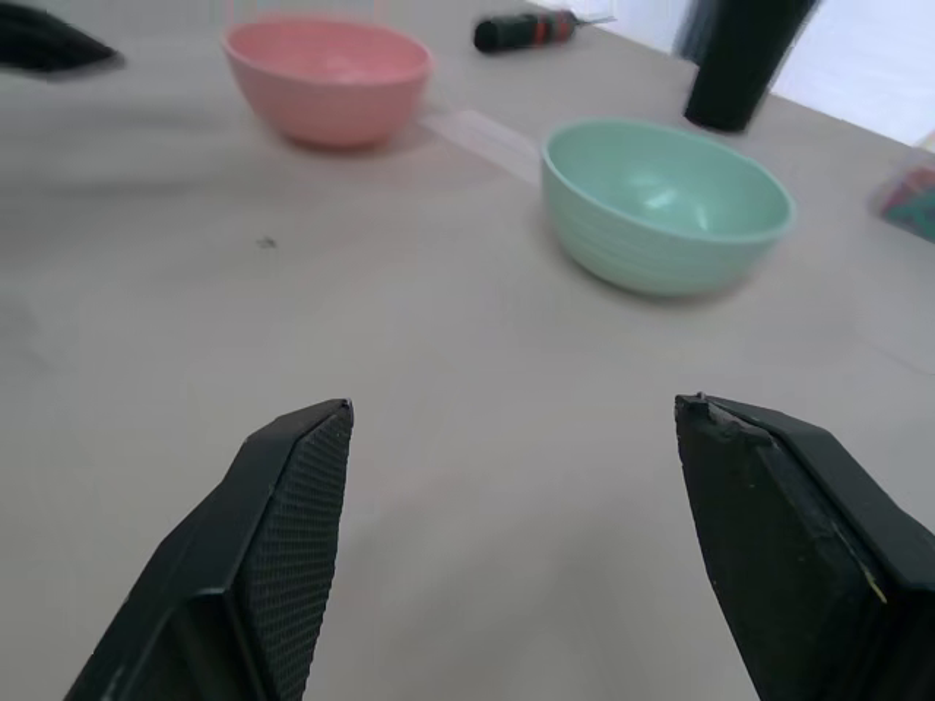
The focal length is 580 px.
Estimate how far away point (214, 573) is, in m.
0.058
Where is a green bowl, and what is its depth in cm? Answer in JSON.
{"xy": [658, 208], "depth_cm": 34.5}
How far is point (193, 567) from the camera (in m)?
0.059
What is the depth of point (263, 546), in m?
0.062
